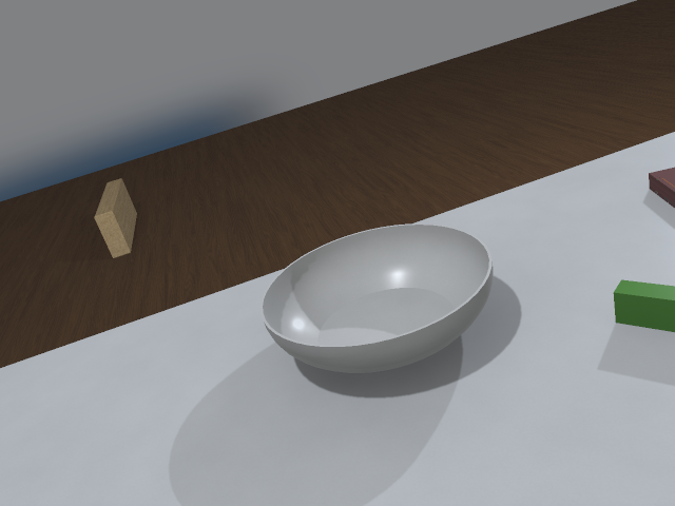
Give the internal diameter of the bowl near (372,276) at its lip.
11cm.

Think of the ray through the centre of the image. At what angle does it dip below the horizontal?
25°.

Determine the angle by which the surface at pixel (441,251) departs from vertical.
30°.

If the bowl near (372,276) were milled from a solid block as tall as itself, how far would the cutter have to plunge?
3cm.

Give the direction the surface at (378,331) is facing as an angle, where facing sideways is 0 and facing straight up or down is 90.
90°.

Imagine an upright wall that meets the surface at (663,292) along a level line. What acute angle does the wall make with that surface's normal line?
0°.

